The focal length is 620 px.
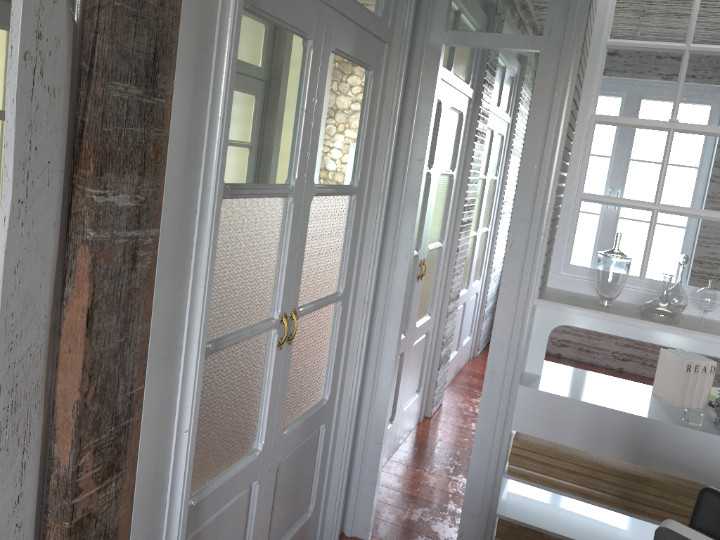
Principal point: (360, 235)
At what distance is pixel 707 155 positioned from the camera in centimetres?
246

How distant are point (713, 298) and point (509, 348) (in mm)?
787

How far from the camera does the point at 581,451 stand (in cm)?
246

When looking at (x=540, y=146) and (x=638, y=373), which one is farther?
(x=638, y=373)

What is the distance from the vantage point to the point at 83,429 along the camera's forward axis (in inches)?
45.5

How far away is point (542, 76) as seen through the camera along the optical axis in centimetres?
232

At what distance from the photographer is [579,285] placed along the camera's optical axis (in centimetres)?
264

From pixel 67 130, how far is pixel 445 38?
5.66 ft

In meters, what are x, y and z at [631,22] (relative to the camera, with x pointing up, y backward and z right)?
(0.86, -2.53, 1.10)

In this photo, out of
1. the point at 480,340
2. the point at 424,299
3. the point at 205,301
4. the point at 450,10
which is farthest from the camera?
the point at 480,340

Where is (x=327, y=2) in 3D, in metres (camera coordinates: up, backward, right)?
(0.68, -1.83, -0.10)

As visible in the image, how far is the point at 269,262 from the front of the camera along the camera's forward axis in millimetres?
1837

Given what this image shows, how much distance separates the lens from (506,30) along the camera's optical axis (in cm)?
240

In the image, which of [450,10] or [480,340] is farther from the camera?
[480,340]

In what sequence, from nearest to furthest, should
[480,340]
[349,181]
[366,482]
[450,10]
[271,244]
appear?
[271,244] < [349,181] < [450,10] < [366,482] < [480,340]

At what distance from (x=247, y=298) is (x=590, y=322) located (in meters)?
1.46

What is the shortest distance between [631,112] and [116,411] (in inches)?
88.0

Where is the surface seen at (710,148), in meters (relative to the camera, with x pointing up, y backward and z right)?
(0.34, -2.45, 1.38)

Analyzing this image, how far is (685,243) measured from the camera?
251 centimetres

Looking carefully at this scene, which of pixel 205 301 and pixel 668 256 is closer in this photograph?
pixel 205 301

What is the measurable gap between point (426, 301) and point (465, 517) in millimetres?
1404

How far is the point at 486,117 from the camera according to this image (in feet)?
13.5

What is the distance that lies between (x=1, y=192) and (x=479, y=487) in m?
3.13
